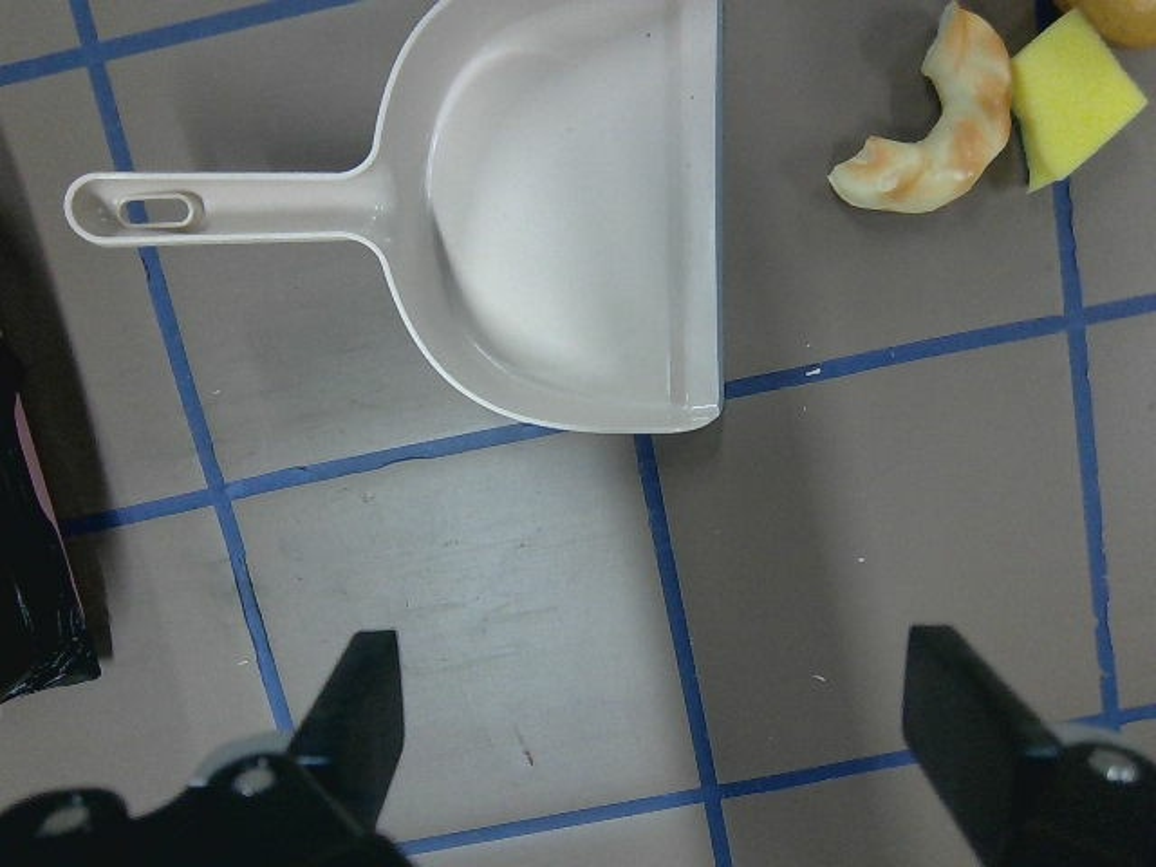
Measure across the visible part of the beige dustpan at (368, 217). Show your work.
Physical size: about 29.9 cm
Opposite edges: (65, 217), (716, 217)
Size in pixels = 716 - 65 = 651 px
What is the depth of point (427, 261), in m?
0.437
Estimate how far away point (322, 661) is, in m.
0.490
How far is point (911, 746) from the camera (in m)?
0.141
